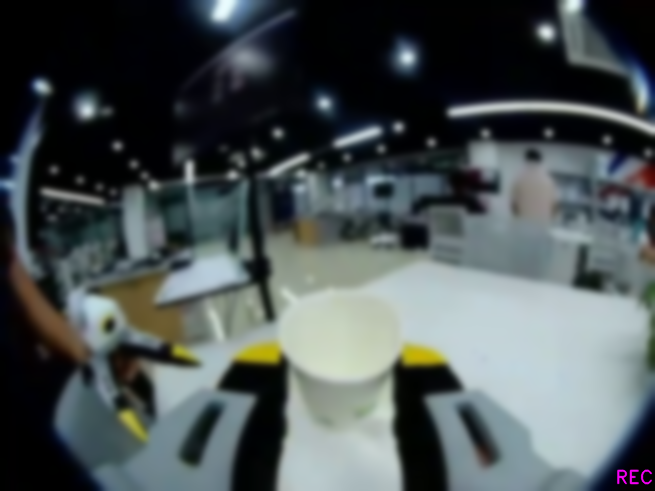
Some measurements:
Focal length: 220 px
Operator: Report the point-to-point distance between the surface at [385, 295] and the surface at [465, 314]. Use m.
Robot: Estimated: 0.284 m.
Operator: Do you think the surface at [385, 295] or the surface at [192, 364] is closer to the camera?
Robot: The surface at [192, 364], I think.
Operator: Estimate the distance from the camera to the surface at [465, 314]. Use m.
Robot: That's 0.530 m.
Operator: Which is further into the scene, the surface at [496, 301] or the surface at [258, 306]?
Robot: The surface at [258, 306] is the more distant one.
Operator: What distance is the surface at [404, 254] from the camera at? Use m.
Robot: About 4.168 m.
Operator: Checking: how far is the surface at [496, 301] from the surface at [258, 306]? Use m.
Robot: About 2.461 m, straight-line.
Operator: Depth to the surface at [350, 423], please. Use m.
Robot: 0.103 m from the camera.
